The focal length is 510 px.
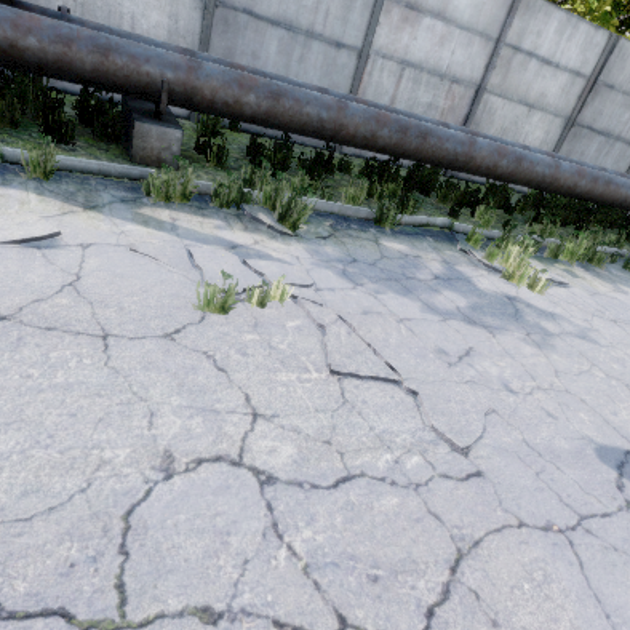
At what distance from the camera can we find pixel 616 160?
1364 cm

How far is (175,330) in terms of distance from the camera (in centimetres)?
369

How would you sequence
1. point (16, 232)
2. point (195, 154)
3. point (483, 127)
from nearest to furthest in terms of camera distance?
point (16, 232) < point (195, 154) < point (483, 127)

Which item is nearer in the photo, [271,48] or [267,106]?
[267,106]

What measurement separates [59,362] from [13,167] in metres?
3.32

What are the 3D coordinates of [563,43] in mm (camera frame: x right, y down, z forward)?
(5388, -5794, 11303)

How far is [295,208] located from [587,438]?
3.86 meters

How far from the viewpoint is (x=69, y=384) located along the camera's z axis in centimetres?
294

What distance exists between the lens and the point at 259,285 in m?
4.58

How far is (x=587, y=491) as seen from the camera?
3339mm

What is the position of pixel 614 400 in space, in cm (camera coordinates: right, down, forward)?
(280, 81, 462)

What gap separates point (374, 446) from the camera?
10.4ft

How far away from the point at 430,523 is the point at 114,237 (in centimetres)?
361

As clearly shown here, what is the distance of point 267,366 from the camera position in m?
3.60

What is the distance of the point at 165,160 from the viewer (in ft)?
22.0

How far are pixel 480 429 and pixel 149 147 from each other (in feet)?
17.2

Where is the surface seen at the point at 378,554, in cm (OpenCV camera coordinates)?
(32, 120, 247)

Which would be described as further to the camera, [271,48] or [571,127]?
[571,127]

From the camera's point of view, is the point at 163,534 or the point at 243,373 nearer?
the point at 163,534

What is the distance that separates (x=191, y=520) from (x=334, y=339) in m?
2.05

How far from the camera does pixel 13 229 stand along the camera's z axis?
4214 mm

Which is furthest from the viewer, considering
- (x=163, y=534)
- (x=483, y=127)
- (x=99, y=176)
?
(x=483, y=127)

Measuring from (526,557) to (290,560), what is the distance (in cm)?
136
